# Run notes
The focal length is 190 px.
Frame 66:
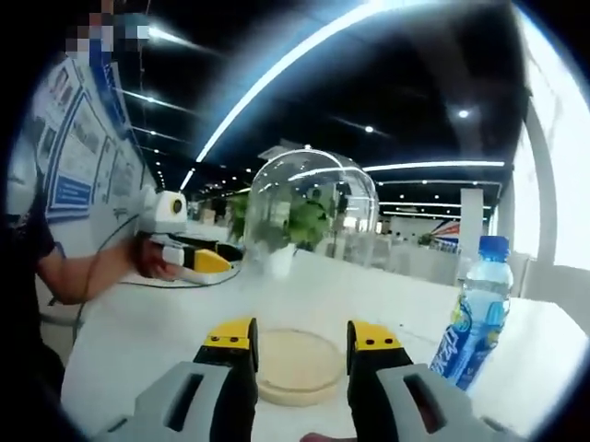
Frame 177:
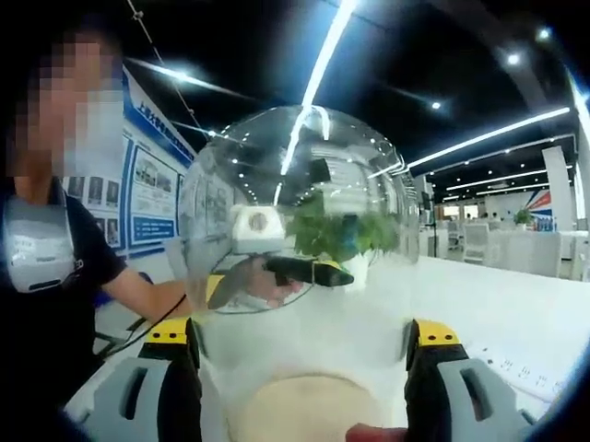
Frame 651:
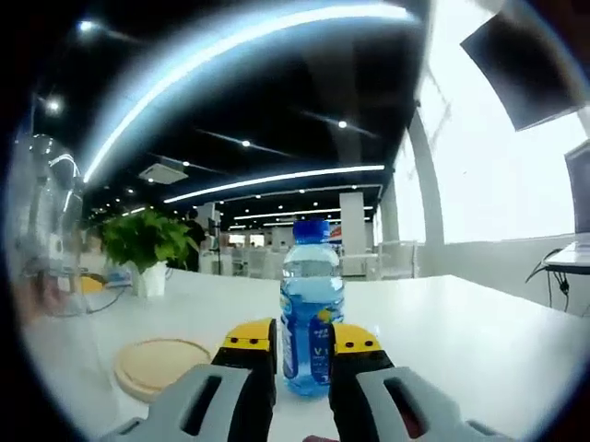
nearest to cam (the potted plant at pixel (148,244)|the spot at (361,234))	the potted plant at pixel (148,244)
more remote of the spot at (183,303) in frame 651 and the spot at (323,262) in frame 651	the spot at (183,303) in frame 651
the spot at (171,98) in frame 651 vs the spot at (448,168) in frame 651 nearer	the spot at (448,168) in frame 651
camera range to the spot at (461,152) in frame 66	8 feet
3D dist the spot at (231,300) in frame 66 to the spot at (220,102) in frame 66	11 feet
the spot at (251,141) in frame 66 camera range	12 feet
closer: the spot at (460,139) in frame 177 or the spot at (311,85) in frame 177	the spot at (311,85) in frame 177
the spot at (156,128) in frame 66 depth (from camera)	10 feet
